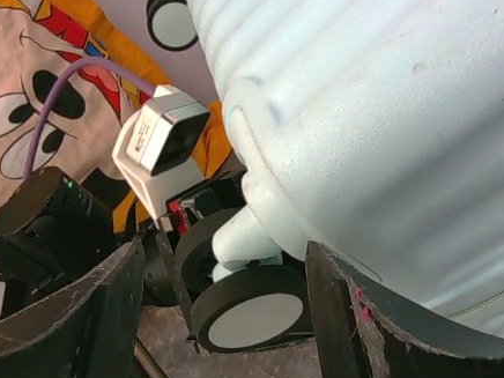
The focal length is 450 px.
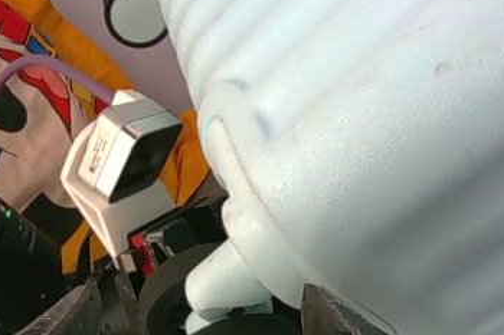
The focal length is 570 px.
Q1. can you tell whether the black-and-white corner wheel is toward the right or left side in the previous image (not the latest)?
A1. left

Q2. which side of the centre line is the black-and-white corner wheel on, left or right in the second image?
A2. left

